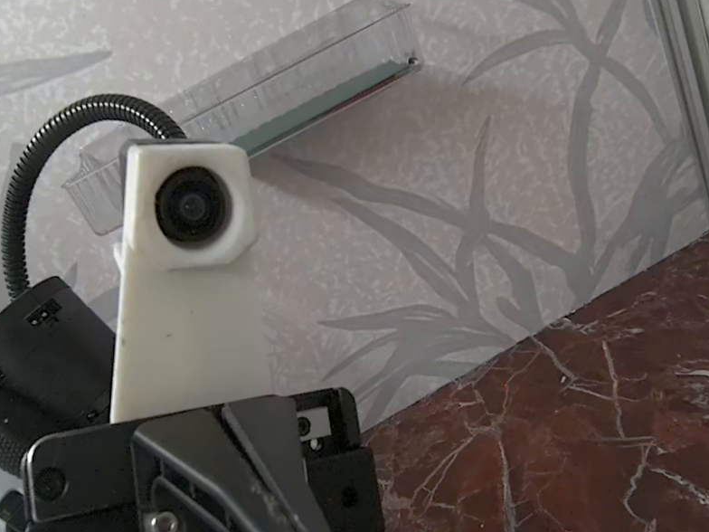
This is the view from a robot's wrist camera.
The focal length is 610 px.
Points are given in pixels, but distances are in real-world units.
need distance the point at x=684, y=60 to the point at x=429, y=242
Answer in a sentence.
Measured in 3D, the distance from the point at x=684, y=60 to the point at x=429, y=242 is 0.348 m.
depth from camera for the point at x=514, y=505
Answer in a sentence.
From the viewpoint of this photo, the point at x=514, y=505 is 0.517 m away.
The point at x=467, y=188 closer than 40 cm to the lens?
No.
